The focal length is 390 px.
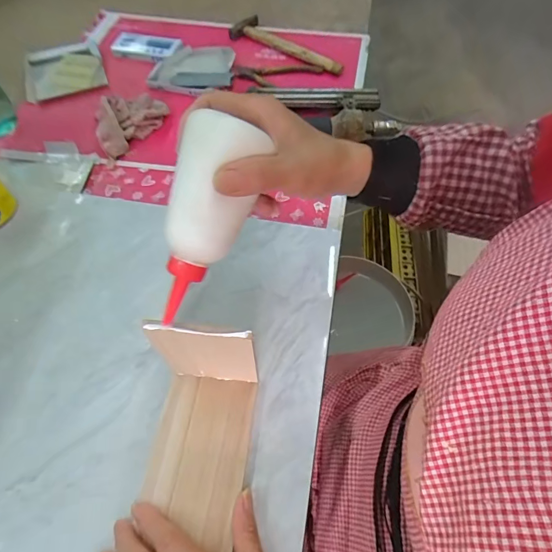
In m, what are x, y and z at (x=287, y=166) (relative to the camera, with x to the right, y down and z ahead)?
(0.008, -0.075, 0.263)

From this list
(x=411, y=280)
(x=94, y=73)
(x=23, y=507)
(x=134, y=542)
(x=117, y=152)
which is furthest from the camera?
(x=411, y=280)

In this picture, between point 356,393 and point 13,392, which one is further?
point 356,393

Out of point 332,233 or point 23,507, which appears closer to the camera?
point 23,507

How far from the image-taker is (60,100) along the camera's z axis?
655 millimetres

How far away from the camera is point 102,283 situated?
1.483ft

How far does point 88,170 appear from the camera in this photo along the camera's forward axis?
1.911 feet

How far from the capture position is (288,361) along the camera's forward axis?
0.40 meters

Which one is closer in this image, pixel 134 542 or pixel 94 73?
pixel 134 542

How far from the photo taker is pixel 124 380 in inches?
15.65

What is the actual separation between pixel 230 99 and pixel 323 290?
0.24m

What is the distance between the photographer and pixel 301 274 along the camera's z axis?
456mm

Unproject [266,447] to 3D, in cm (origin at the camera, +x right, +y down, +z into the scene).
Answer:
(-0.9, 16.1, 36.2)

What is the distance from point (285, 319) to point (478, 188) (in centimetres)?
22.6

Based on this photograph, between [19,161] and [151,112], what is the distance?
0.21m

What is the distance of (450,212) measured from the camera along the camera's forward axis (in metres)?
0.34

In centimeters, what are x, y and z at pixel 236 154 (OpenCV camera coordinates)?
(-2.6, -8.0, 25.4)

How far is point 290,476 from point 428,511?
6.99 inches

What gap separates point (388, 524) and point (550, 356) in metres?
0.22

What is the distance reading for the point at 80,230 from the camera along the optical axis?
0.49m

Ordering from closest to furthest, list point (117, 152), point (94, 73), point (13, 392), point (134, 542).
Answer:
1. point (134, 542)
2. point (13, 392)
3. point (117, 152)
4. point (94, 73)

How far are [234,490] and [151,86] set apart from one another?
26.14 inches

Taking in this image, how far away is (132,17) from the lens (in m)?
0.83
